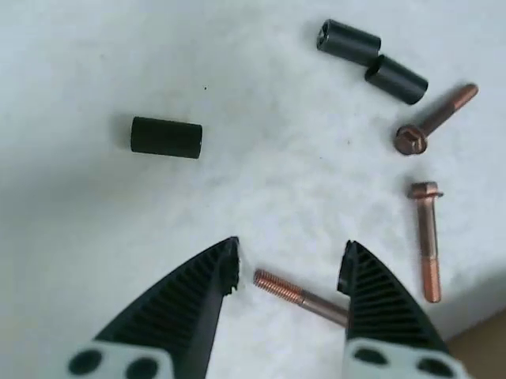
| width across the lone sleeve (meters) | 0.017 |
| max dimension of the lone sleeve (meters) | 0.033 |
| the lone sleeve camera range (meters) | 0.171 |
